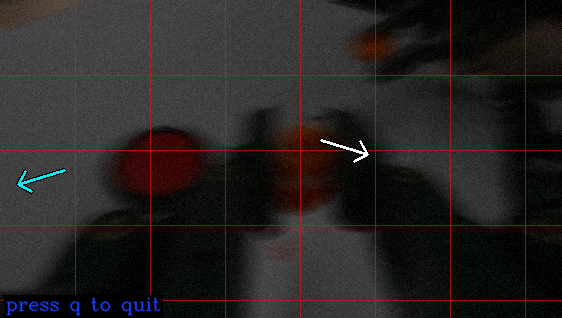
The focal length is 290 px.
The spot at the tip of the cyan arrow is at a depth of 186 millimetres.
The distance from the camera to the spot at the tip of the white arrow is 75 millimetres.
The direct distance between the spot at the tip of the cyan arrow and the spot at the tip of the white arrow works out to 225 millimetres.
